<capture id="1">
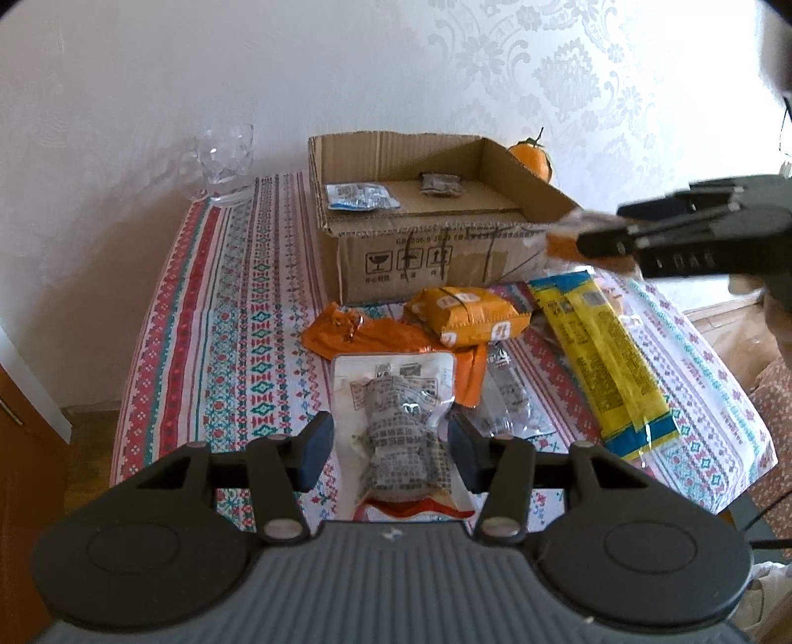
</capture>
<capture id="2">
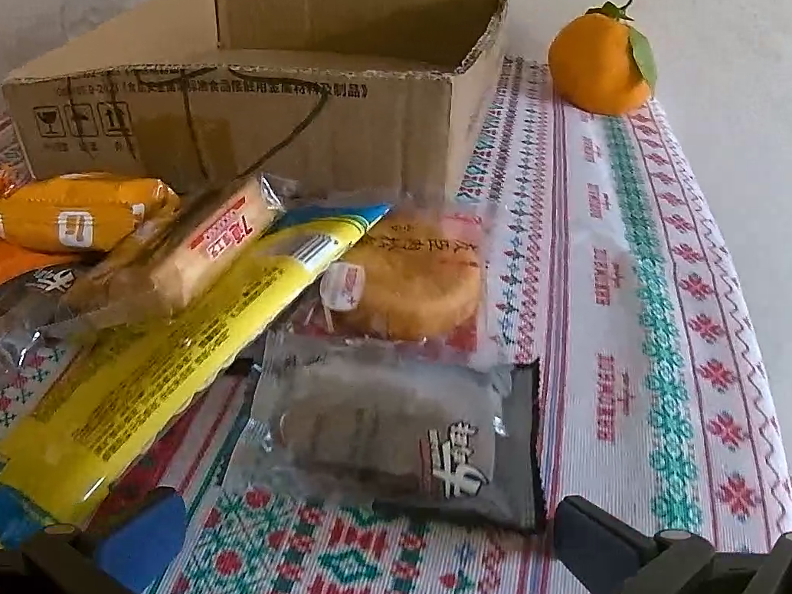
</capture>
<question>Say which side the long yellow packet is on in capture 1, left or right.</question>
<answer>right</answer>
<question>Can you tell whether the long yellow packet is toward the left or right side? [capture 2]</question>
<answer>left</answer>
